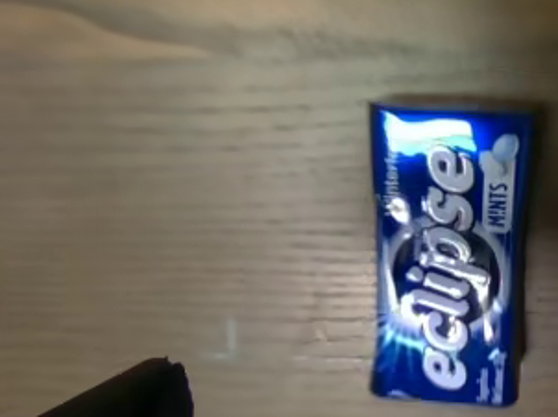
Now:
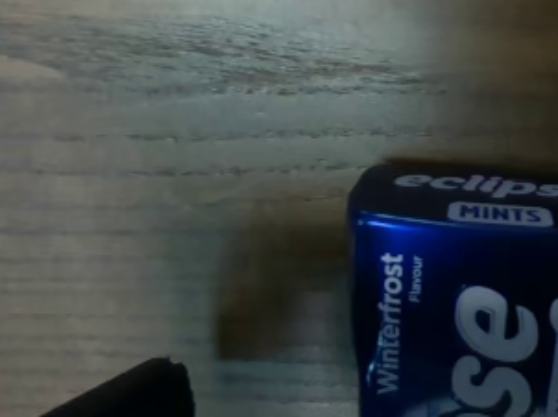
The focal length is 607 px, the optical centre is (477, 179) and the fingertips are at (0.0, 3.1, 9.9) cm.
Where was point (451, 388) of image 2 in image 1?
[427, 210]
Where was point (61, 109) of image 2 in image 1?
[205, 74]
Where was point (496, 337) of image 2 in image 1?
[450, 177]
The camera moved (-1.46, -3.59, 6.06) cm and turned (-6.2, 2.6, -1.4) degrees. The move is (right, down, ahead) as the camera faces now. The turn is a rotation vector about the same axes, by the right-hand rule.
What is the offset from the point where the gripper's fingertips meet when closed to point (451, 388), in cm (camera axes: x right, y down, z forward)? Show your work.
Match in image 1: (427, 210)
Lens distortion: small
Without the rotation = (427, 210) rotated by (6.2, -2.6, 1.4) degrees = (399, 143)
Shift in y = 143 - 388 = -245 px
Pixels from centre = 143 - 179 = -36 px
Depth = (focal length × move down - pixels from centre × move ahead) / shift = (607 × (-3.59) - (-36) × 6.06) / (-245) = (-2179.13 - (-218.16)) / (-245) = -1960.97 / (-245) = 8.0 cm
Right of the camera = (x - centre x) × depth / focal length = (451 - 477) × 8.0 / 607 = -0.3 cm
Down from the camera = (y - centre y) × depth / focal length = (388 - 179) × 8.0 / 607 = 2.8 cm
Offset = (right, down, depth) - fingertips = (-0.3, 2.8, 8.0) - (0.0, 3.1, 9.9) = (-0.3, -0.3, -1.9) cm
Is that point where the fingertips would close? maybe
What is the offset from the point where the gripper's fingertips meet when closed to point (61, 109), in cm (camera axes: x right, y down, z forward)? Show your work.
Match in image 1: (205, 74)
Lens distortion: small
Without the rotation = (205, 74) rotated by (6.2, -2.6, 1.4) degrees = (167, -6)
Shift in y = -6 - 109 = -115 px
Pixels from centre = -6 - 179 = -185 px
Depth = (focal length × move down - pixels from centre × move ahead) / shift = (607 × (-3.59) - (-185) × 6.06) / (-115) = (-2179.13 - (-1121.1)) / (-115) = -1058.03 / (-115) = 9.2 cm
Right of the camera = (x - centre x) × depth / focal length = (61 - 477) × 9.2 / 607 = -6.3 cm
Down from the camera = (y - centre y) × depth / focal length = (109 - 179) × 9.2 / 607 = -1.1 cm
Offset = (right, down, depth) - fingertips = (-6.3, -1.1, 9.2) - (0.0, 3.1, 9.9) = (-6.3, -4.2, -0.7) cm
Is that point where the fingertips would close? no
